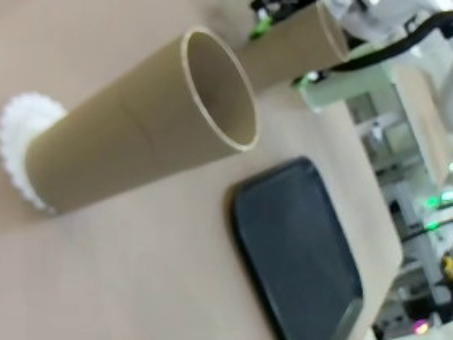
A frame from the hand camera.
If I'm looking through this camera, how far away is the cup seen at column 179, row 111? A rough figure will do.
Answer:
34 cm
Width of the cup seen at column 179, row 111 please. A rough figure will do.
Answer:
7 cm
